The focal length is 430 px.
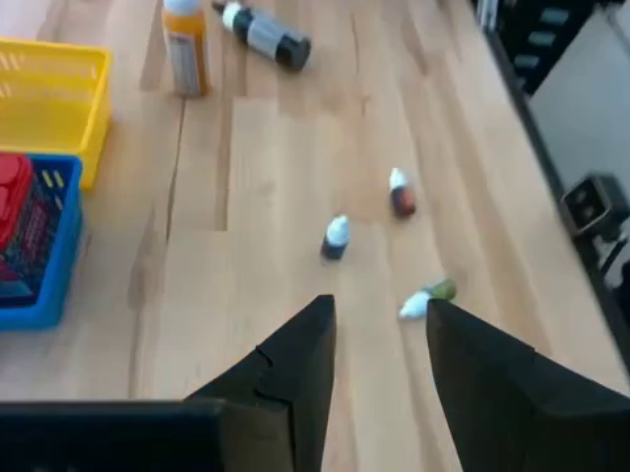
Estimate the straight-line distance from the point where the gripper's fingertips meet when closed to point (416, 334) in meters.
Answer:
0.229

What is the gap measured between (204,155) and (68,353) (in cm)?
18.8

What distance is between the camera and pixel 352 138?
16.51 inches

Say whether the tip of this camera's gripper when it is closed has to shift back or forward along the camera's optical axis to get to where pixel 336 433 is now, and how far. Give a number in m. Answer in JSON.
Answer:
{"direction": "forward", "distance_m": 0.171}

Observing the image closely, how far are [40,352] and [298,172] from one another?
23.4 cm

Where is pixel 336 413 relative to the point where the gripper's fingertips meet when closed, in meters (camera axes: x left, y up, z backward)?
(0.003, -0.100, -0.177)

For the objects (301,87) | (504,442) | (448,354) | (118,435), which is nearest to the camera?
(118,435)

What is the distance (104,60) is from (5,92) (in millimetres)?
94

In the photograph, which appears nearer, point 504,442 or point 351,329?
point 504,442

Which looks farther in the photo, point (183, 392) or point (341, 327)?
point (341, 327)

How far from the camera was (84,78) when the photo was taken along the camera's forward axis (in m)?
0.366

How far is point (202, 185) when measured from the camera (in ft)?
1.201

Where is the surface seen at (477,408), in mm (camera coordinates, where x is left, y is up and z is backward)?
(-29, -31, -74)

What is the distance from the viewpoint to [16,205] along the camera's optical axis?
0.797 feet

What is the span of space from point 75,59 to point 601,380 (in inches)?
19.49

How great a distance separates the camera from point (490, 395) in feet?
0.226

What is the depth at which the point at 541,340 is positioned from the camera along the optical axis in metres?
0.333

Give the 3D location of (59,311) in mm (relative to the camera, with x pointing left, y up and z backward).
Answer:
(168, -50, -291)

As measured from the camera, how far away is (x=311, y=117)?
1.399 feet

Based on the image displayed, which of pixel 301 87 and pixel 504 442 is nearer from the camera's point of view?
pixel 504 442

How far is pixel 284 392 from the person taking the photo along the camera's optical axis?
61 millimetres

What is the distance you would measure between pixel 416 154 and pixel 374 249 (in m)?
0.125

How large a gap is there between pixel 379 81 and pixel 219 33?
0.182m

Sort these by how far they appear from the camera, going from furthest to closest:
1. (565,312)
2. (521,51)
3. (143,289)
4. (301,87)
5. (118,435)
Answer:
(521,51) > (301,87) > (565,312) > (143,289) > (118,435)

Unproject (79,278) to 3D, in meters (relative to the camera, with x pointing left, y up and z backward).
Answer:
(0.166, -0.030, -0.311)

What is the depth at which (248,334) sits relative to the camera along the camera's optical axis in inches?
12.04

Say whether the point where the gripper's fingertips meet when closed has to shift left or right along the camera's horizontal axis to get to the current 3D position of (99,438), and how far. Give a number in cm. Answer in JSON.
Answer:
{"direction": "left", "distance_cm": 3.6}
